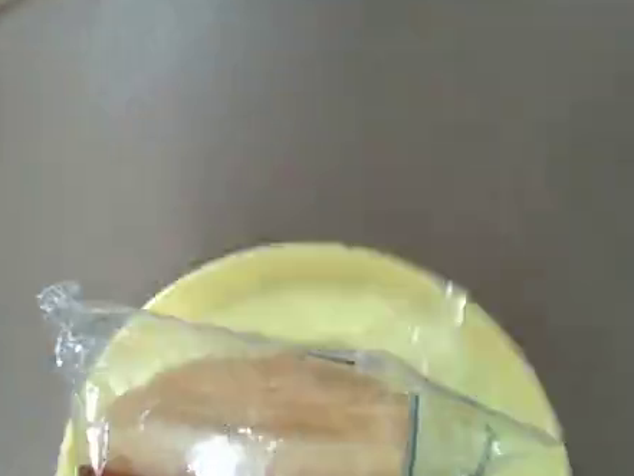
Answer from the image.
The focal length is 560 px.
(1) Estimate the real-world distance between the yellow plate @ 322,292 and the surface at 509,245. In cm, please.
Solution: 7.7 cm
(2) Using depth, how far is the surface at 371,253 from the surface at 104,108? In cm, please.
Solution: 13.7 cm
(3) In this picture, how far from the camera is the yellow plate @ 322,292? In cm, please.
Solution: 21.9 cm
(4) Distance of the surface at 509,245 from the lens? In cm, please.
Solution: 22.6 cm
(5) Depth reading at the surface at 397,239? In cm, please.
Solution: 23.0 cm
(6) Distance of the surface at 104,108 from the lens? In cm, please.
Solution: 24.8 cm
